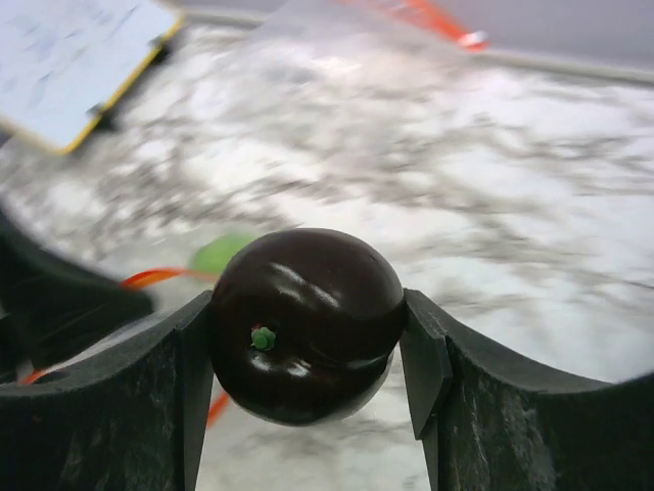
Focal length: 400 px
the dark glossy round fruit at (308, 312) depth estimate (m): 0.115
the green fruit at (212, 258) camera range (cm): 35.3
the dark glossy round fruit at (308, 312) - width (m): 0.060
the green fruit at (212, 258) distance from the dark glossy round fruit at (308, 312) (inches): 10.1
